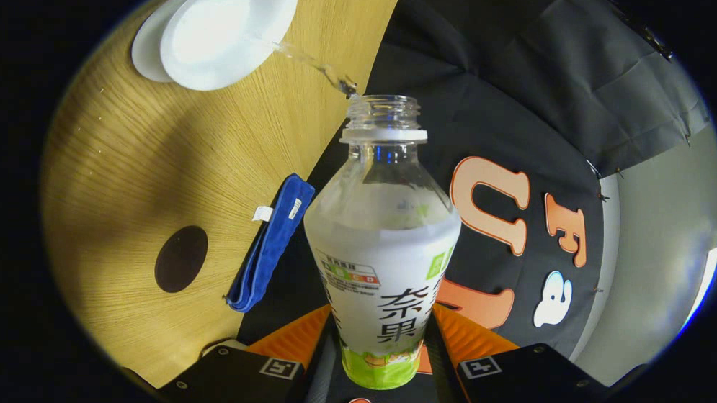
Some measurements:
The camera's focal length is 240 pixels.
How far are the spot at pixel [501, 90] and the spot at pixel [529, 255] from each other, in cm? 61.9 cm
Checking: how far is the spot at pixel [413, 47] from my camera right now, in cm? 58.3 cm
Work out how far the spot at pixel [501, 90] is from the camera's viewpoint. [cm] 58.9 cm
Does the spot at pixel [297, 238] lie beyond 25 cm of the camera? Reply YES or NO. YES
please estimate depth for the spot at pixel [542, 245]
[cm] 53.0 cm
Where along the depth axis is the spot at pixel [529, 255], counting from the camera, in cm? 51.9 cm
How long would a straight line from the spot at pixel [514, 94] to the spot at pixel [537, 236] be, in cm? 55.0 cm
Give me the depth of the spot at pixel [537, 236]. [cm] 53.6 cm
